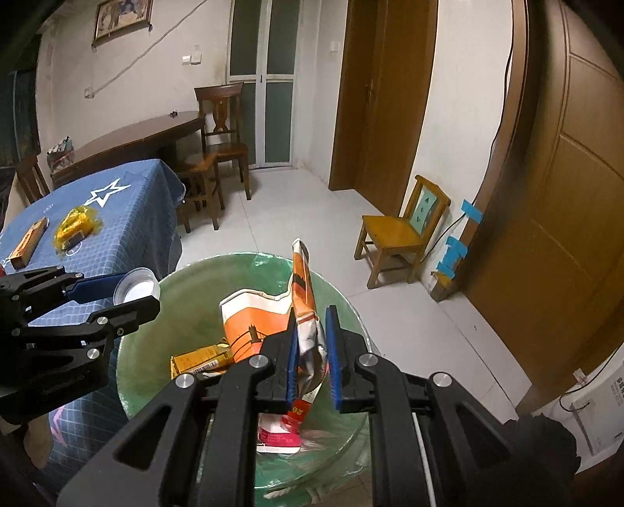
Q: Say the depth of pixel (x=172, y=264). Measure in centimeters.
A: Pixel (x=172, y=264) sits about 49.6 centimeters away.
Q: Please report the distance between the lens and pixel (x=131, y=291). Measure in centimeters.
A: About 14.2 centimeters from the camera.
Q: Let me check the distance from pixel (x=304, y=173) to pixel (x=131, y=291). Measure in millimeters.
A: Just about 2332 millimeters.
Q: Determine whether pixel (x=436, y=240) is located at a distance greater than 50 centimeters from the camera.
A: yes
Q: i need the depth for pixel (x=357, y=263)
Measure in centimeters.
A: I'd estimate 131.5 centimeters.
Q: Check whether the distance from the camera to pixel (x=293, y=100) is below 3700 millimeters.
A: yes
